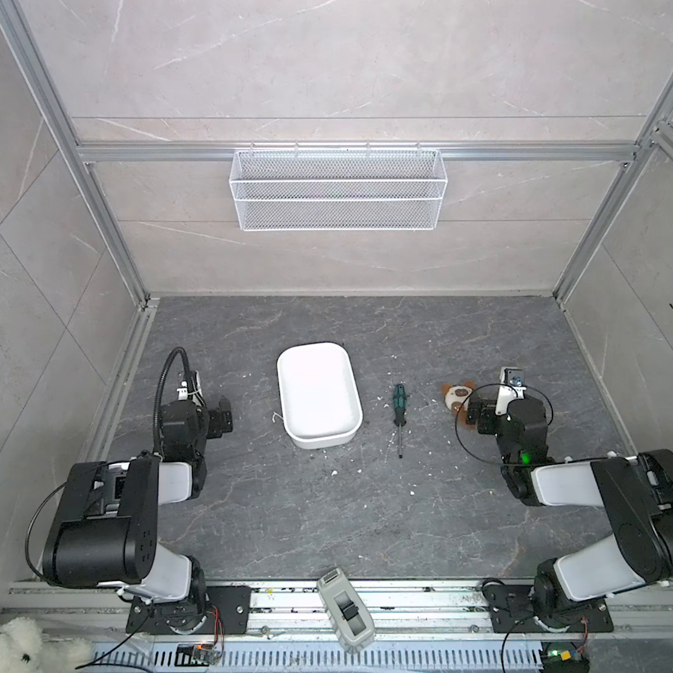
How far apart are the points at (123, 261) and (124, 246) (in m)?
0.040
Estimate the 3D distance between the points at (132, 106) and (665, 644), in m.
1.357
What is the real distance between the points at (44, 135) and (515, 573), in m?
1.212
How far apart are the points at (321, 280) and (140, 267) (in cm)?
49.1
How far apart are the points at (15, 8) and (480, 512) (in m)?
1.214
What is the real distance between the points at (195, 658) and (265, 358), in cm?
59.6
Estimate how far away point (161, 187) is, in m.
1.010
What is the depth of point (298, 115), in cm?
88.8
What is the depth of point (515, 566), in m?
0.804
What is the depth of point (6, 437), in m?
0.770
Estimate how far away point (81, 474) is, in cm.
49.3
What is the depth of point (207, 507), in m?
0.862
